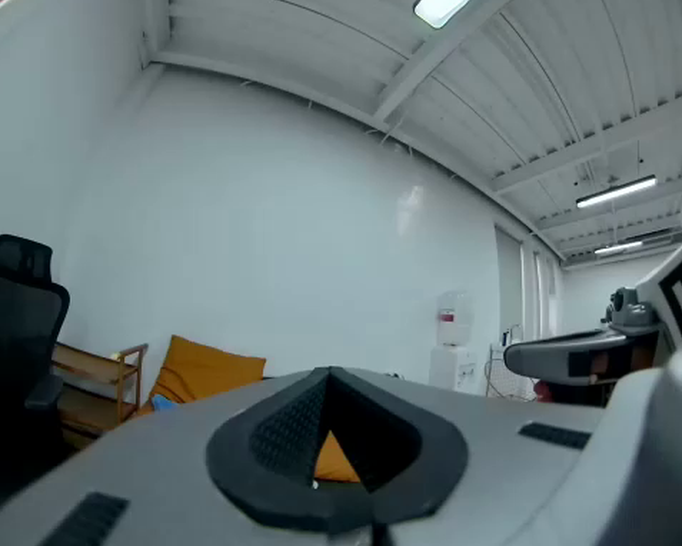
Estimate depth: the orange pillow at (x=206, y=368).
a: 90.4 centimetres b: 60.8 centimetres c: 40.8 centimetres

a

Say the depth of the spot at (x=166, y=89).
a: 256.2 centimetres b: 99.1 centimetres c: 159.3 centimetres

b

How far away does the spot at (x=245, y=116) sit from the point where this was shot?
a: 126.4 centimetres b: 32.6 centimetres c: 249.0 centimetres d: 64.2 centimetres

a

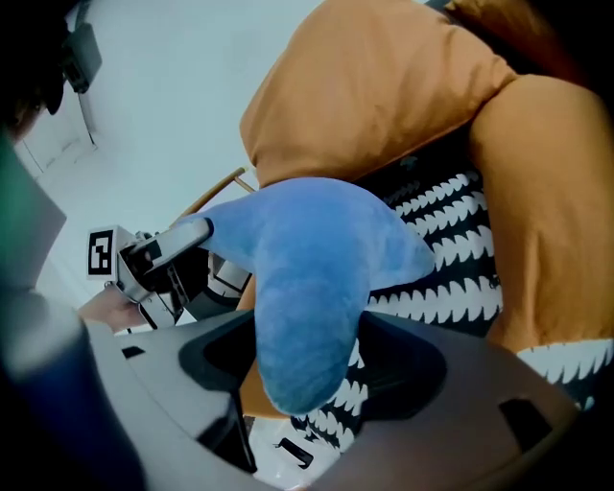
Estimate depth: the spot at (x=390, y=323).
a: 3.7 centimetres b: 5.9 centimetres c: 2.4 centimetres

b

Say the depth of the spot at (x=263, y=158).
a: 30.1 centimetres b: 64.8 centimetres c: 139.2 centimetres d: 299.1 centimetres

a

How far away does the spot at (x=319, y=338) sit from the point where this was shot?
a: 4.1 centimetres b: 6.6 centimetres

b

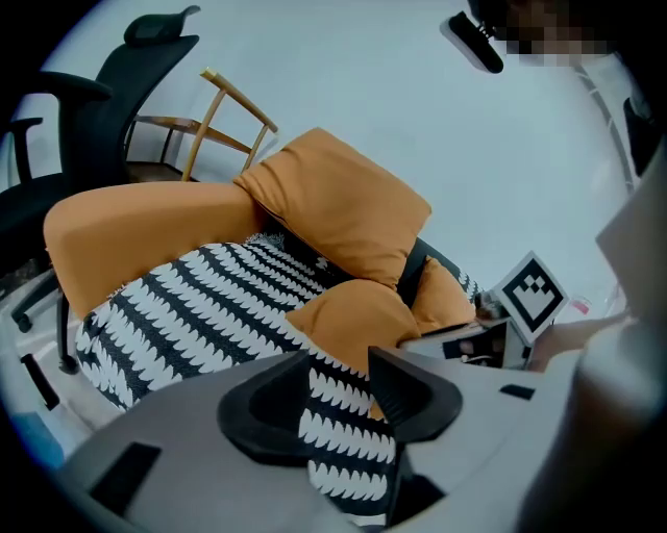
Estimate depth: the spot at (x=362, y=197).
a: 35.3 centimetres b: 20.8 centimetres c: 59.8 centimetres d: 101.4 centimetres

a

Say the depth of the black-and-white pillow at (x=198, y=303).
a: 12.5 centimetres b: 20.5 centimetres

b

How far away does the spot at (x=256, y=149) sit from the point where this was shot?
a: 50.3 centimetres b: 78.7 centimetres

a

